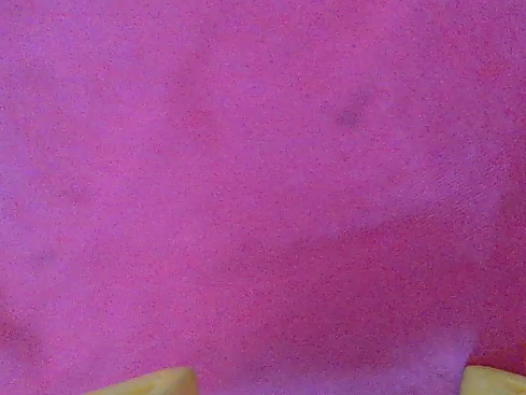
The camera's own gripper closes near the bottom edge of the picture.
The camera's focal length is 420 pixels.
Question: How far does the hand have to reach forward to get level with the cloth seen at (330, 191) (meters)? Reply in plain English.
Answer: The remaining forward travel before the fingers are even with the cloth seen at (330, 191) is 0.027 m.

